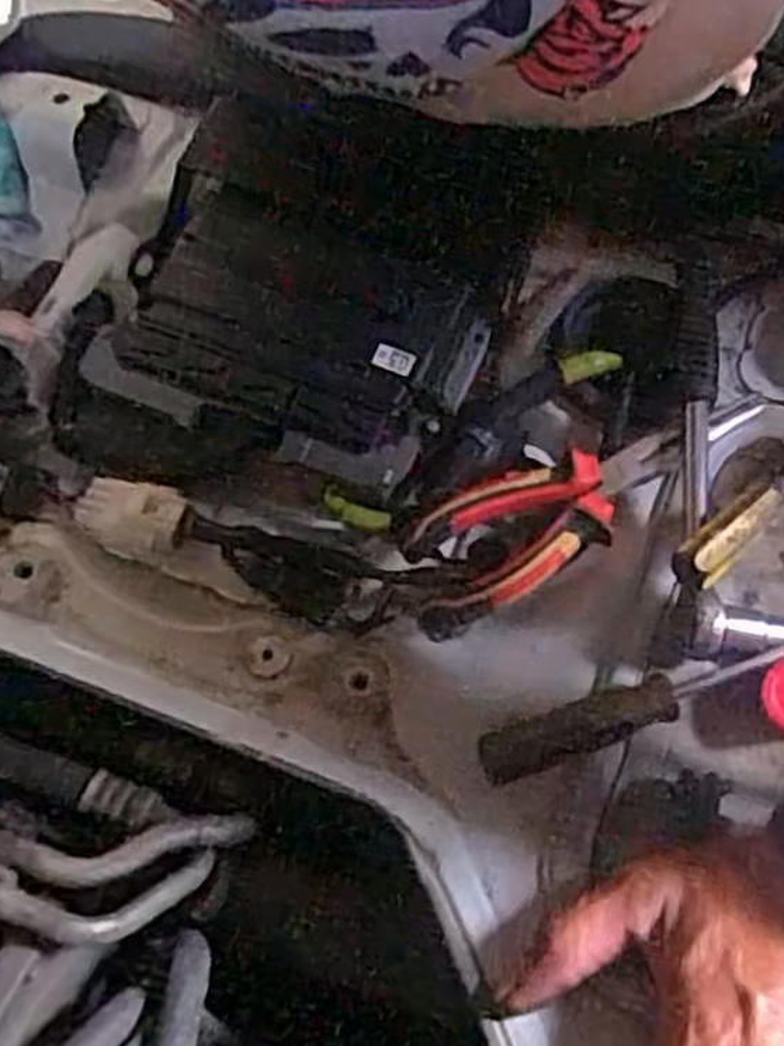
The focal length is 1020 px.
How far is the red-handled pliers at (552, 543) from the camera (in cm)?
51.0
